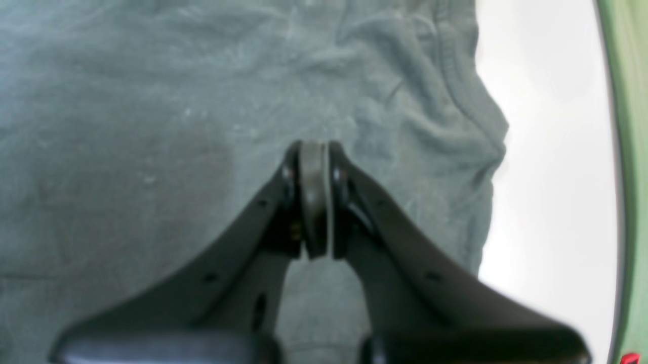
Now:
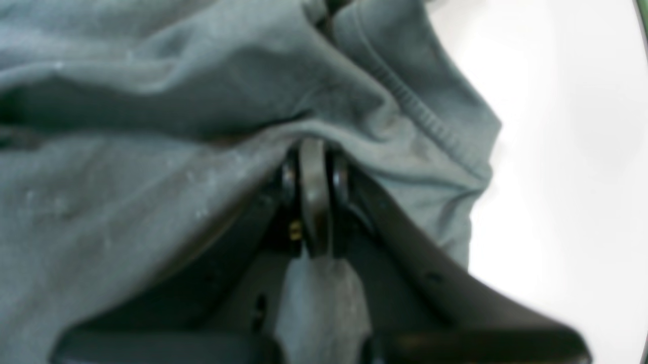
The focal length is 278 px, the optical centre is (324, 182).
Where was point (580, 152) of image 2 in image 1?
[520, 93]
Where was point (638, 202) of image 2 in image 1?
[563, 132]
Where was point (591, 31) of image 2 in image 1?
[527, 22]
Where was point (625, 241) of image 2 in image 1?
[554, 155]
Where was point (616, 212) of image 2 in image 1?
[547, 135]
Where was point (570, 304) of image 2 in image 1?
[514, 188]
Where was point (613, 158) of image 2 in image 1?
[544, 100]
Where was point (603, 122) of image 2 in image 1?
[536, 77]
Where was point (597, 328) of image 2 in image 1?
[535, 209]
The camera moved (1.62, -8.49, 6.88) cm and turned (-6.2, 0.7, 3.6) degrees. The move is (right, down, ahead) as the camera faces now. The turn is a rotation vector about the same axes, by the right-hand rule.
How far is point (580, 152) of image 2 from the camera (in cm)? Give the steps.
In image 1: (520, 93)
Lens distortion: small
Without the rotation = (520, 93) rotated by (6.2, -0.7, -3.6) degrees = (516, 47)
Shift in y = 47 - 152 = -105 px
Pixels from centre = 47 - 182 = -135 px
Depth = (focal length * move down - pixels from centre * move ahead) / shift = (278 * (-8.49) - (-135) * 6.88) / (-105) = (-2360.22 - (-928.8)) / (-105) = -1431.42 / (-105) = 13.6 cm
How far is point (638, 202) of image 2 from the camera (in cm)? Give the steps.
In image 1: (563, 132)
Lens distortion: too large to triangulate
Estimated depth ≈ 14.2 cm
